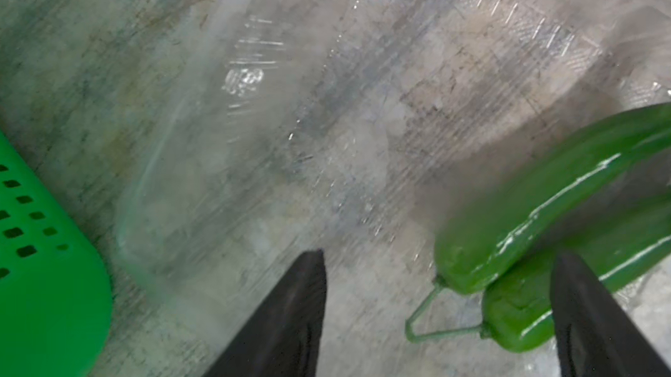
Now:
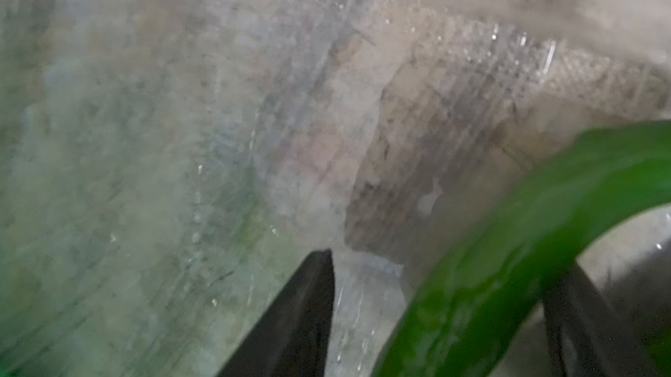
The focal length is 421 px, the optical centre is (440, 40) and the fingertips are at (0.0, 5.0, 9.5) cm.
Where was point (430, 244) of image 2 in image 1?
[464, 155]
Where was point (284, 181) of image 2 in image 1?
[376, 95]
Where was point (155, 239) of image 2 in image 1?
[258, 123]
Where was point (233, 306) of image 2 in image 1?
[302, 185]
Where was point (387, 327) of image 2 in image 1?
[425, 213]
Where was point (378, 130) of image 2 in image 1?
[451, 72]
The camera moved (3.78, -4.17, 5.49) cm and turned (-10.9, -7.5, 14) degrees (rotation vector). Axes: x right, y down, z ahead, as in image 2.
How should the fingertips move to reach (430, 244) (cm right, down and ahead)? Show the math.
Match in image 1: (464, 155)
Lens distortion: small
Without the rotation = (464, 155) rotated by (10.9, 7.5, -14) degrees = (535, 59)
Parallax in y = 59 - 244 = -185 px
Pixels from centre = 59 - 40 = 19 px
Depth = (focal length * move down - pixels from centre * move ahead) / parallax = (421 * (-4.17) - 19 * 5.49) / (-185) = (-1755.57 - 104.31) / (-185) = -1859.88 / (-185) = 10.1 cm
Right of the camera ~ -0.2 cm
Down from the camera ~ 4.6 cm
Offset = (right, down, depth) - fingertips = (-0.2, 4.6, 10.1) - (0.0, 5.0, 9.5) = (-0.2, -0.4, 0.6) cm
Would closing now pinch that exact spot? maybe
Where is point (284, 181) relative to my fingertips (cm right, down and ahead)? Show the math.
Match in image 1: (376, 95)
Lens distortion: small
Without the rotation = (376, 95) rotated by (10.9, 7.5, -14) degrees = (437, 22)
Parallax in y = 22 - 181 = -159 px
Pixels from centre = 22 - 40 = -18 px
Depth = (focal length * move down - pixels from centre * move ahead) / parallax = (421 * (-4.17) - (-18) * 5.49) / (-159) = (-1755.57 - (-98.82)) / (-159) = -1656.75 / (-159) = 10.4 cm
Right of the camera ~ -3.9 cm
Down from the camera ~ 3.3 cm
Offset = (right, down, depth) - fingertips = (-3.9, 3.3, 10.4) - (0.0, 5.0, 9.5) = (-3.9, -1.7, 0.9) cm
Would closing now pinch that exact spot? no
